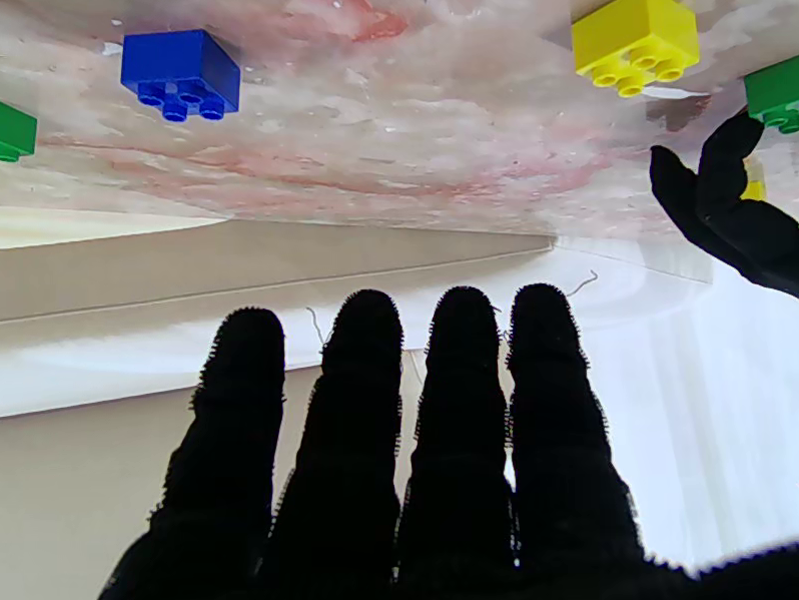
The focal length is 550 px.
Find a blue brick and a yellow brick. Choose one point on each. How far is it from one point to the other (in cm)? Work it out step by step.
Blue brick: pixel (180, 72), depth ≈ 19.9 cm
Yellow brick: pixel (634, 34), depth ≈ 18.2 cm
Gap in the image plane ≈ 16.0 cm
Depth gap = 19.9 - 18.2 = 1.7 cm
Total distance = √(gap in the image plane² + depth gap²) = √(16.0² + 1.7²) = 16.1 cm
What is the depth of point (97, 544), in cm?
42.5
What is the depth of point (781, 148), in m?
0.350
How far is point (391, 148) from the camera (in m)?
0.336
